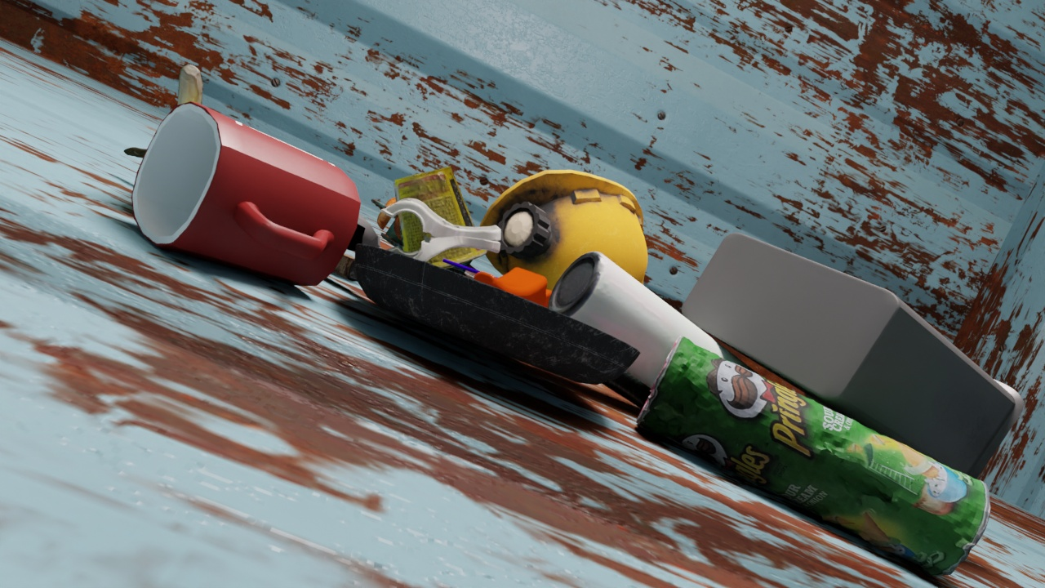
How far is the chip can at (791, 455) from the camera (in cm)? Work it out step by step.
Opposite edges: (657, 377), (983, 535)
Real size across the view ≈ 25.0 cm
Apparent size = √((983 - 657)² + (535 - 377)²) = 362 px
Focal length ≈ 750 px
Depth = focal length × real size / apparent size = 750 × 25.0 / 362 = 51.8 cm
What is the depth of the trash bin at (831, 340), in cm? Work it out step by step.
Opposite edges: (710, 258), (1003, 437)
Real size across the view ≈ 29.8 cm
Apparent size = √((1003 - 710)² + (437 - 258)²) = 343 px
Depth = focal length × real size / apparent size = 750 × 29.8 / 343 = 65.2 cm
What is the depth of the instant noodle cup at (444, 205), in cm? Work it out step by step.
Opposite edges: (441, 168), (441, 266)
Real size across the view ≈ 11.3 cm
Apparent size = 266 - 168 = 98 px
Depth = focal length × real size / apparent size = 750 × 11.3 / 98 = 86.5 cm
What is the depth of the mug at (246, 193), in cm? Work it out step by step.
Opposite edges: (141, 159), (347, 248)
Real size across the view ≈ 13.1 cm
Apparent size = √((347 - 141)² + (248 - 159)²) = 224 px
Depth = focal length × real size / apparent size = 750 × 13.1 / 224 = 43.9 cm
